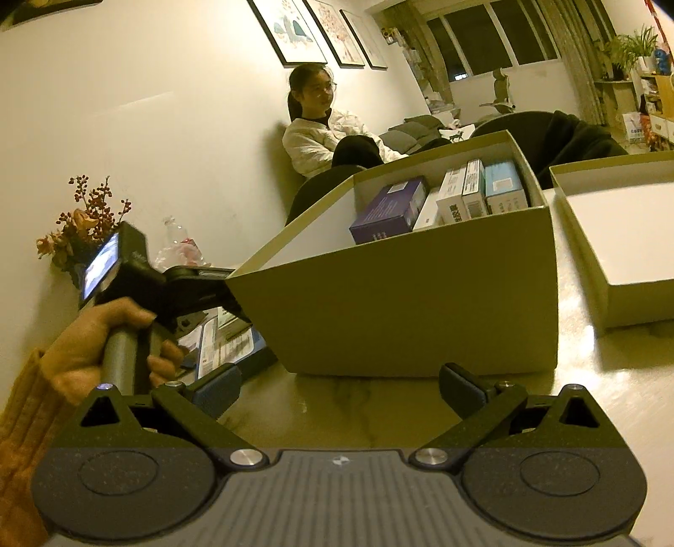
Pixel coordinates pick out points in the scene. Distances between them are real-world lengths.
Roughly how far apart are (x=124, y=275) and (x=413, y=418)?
0.24 m

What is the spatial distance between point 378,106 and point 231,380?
2582 mm

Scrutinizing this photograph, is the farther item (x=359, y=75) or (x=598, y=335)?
(x=359, y=75)

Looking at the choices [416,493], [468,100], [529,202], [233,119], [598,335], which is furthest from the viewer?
[468,100]

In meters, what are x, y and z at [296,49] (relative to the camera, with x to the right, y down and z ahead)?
(-0.247, -1.371, 1.384)

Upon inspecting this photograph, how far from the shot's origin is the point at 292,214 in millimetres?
996

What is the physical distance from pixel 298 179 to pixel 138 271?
1230 mm

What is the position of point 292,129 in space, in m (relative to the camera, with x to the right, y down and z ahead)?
(-0.197, -0.669, 1.166)

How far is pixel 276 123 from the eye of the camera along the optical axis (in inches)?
49.25

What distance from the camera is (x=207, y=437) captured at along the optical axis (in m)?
0.06

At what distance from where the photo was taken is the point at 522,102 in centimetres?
310.3

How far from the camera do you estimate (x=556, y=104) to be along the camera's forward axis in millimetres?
2868

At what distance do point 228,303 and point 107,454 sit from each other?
0.26 meters

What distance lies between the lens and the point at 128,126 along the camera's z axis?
2.321 ft

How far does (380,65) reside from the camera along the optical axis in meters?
2.41

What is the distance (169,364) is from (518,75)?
4.73 meters

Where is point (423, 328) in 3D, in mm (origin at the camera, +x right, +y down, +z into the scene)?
(53, 23, 193)

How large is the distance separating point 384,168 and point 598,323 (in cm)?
34.4

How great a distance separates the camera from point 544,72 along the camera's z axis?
2731 mm

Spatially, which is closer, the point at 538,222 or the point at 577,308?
the point at 538,222

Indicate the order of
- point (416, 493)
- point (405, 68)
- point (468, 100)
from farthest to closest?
point (468, 100)
point (405, 68)
point (416, 493)

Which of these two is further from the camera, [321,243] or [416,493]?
[321,243]

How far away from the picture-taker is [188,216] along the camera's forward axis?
89.7cm
